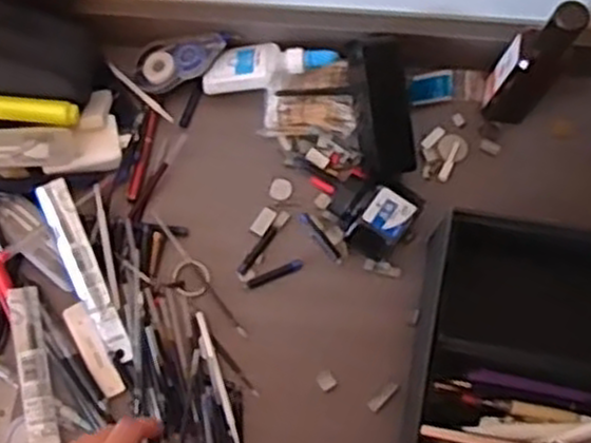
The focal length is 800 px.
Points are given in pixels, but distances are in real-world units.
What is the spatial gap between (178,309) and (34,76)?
0.21m

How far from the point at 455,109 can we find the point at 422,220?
10.0 centimetres

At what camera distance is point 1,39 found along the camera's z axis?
570mm

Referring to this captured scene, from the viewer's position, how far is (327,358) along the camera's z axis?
635 millimetres

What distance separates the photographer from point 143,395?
0.60 metres

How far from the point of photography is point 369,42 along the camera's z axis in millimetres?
646

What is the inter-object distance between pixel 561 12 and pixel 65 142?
1.201 ft

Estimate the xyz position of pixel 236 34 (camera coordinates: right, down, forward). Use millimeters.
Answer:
(-50, -156, 672)

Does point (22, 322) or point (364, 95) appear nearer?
point (22, 322)

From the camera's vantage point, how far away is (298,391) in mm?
624

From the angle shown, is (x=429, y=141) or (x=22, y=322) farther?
(x=429, y=141)

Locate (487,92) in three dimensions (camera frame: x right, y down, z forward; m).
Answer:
(0.151, -0.105, 0.688)

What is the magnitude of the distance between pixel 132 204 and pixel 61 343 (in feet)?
0.42

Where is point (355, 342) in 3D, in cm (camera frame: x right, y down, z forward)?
(4.4, 9.4, 63.9)

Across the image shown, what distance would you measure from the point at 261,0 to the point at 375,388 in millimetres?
325

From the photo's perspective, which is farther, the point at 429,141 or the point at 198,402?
the point at 429,141

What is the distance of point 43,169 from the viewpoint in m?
0.63

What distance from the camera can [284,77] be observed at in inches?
26.14

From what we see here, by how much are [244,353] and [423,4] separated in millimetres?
307

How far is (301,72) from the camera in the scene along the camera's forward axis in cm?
66.6

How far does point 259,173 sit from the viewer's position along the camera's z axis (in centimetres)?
66.9
